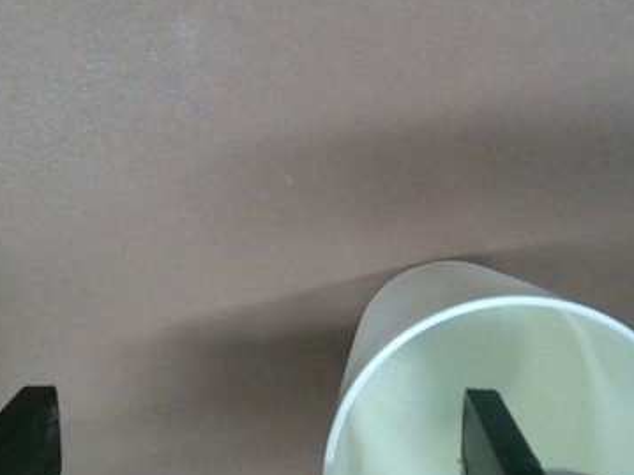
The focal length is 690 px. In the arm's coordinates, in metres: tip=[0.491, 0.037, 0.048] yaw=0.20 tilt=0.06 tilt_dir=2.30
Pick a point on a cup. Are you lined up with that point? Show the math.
Cup: at (603, 408)
Spot straight below the gripper: (277, 355)
Offset right in the picture ≈ 0.091 m
Offset up in the picture ≈ -0.006 m
Picture right, in the arm's axes = (cos(yaw), sin(yaw)) = (cos(0.20), sin(0.20)) = (0.980, 0.199)
Picture up, in the arm's axes = (-sin(yaw), cos(yaw)) = (-0.199, 0.980)
Move = offset right × picture right + offset up × picture up = 0.091 × (0.980, 0.199) + (-0.006) × (-0.199, 0.980) = (0.090, 0.012) m
New position = tip + move = (0.491, 0.037) + (0.090, 0.012) = (0.581, 0.049) m
Length of the move = √(0.090² + 0.012²) = 0.091 m
Lined up (within 0.02 m)? 0.091 ≥ 0.02, so no
